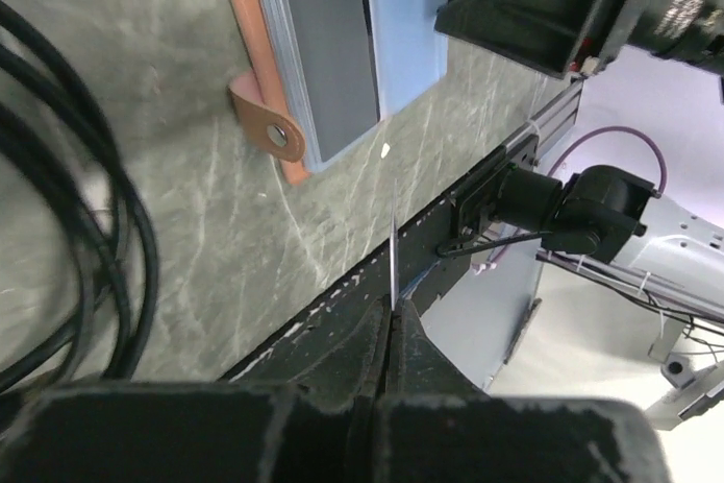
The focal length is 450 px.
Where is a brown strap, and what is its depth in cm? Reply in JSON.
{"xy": [273, 130], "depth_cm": 19.4}
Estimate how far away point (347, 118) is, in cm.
23.8
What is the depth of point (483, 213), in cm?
47.0
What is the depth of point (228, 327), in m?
0.239
